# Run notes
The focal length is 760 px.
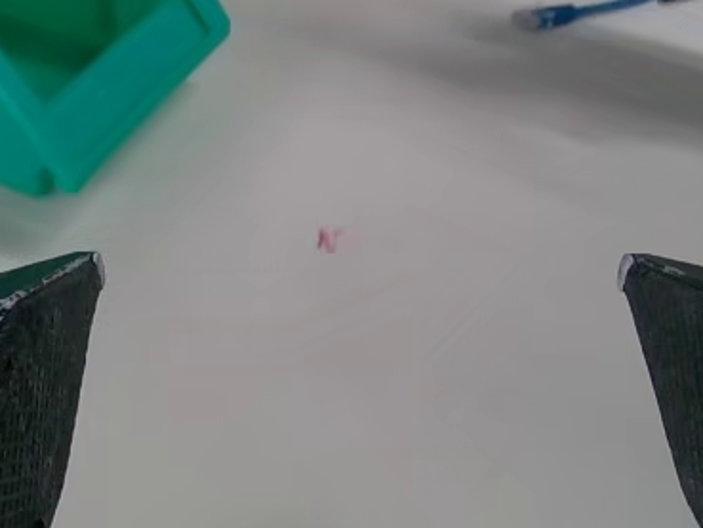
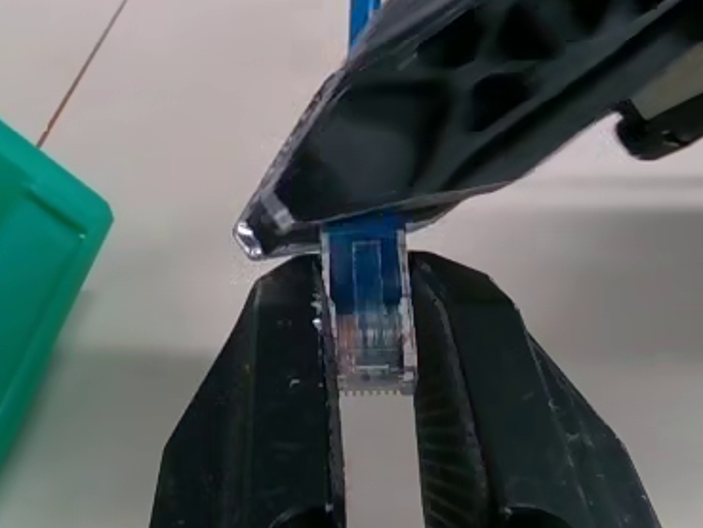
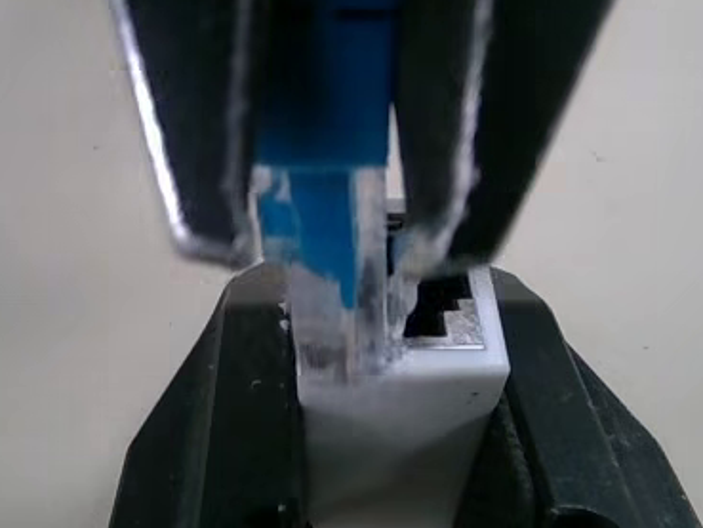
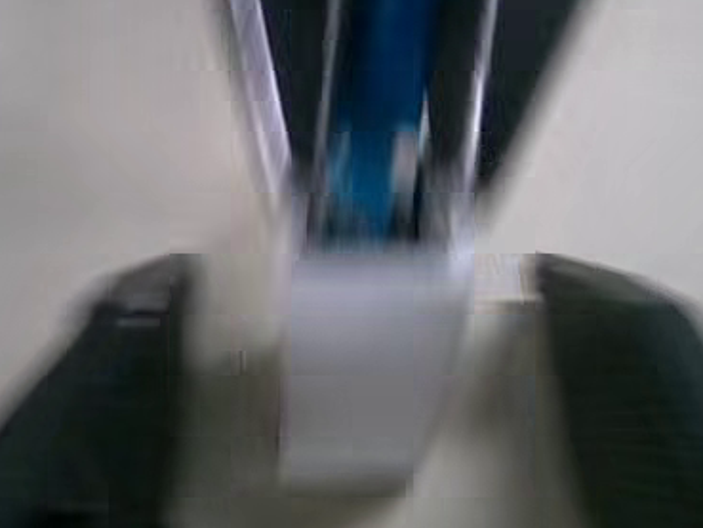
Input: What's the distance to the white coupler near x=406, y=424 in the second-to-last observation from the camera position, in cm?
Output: 6.9 cm
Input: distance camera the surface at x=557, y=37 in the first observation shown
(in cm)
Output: 39.2 cm
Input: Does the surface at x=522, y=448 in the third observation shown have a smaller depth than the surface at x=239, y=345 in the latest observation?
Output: yep
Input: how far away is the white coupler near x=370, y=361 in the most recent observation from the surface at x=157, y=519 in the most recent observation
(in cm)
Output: 3.3 cm
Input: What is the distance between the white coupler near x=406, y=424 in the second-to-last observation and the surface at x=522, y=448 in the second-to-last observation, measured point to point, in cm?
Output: 1.0 cm
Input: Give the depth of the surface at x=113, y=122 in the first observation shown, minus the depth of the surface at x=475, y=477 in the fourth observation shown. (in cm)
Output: 16.3 cm
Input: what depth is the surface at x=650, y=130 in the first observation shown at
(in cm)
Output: 35.0 cm
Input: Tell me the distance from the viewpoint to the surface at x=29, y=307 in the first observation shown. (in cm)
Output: 7.5 cm
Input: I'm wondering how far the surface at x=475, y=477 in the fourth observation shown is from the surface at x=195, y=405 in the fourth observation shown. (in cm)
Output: 3.4 cm
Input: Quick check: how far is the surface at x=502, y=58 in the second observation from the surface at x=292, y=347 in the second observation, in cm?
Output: 4.1 cm
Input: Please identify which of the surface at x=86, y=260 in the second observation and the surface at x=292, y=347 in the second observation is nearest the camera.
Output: the surface at x=292, y=347 in the second observation
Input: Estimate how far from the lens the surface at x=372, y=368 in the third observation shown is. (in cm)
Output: 6.5 cm
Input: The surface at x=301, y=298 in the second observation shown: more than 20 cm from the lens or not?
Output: nope
